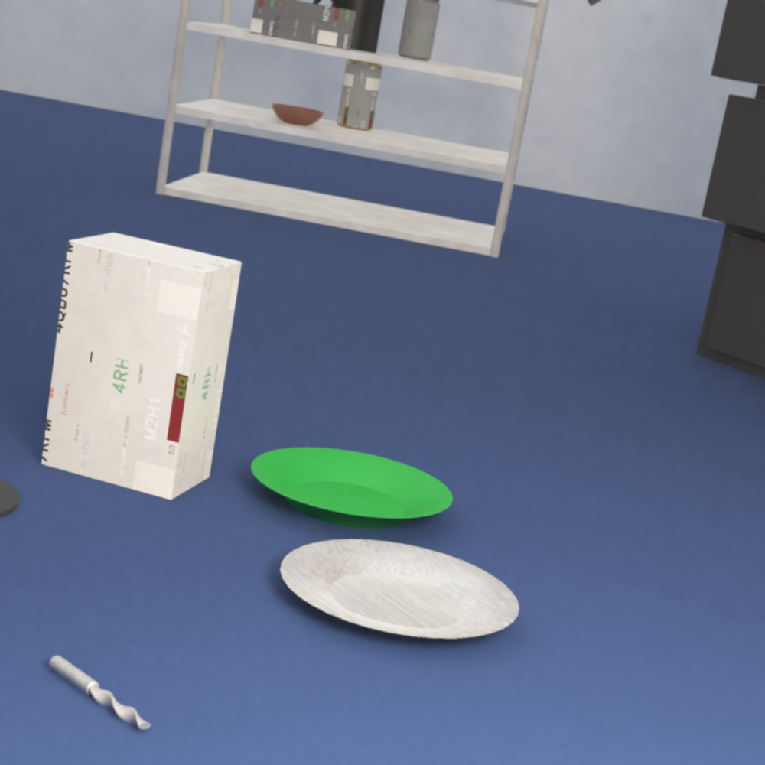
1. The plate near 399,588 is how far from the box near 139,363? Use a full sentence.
The actual distance between the box near 139,363 and the plate near 399,588 is close to 24.6 cm.
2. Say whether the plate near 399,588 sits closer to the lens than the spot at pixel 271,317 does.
Yes.
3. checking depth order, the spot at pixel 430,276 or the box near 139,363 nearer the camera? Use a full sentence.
Comparing how far the spot at pixel 430,276 and the box near 139,363 are from the camera, the nearer is the box near 139,363.
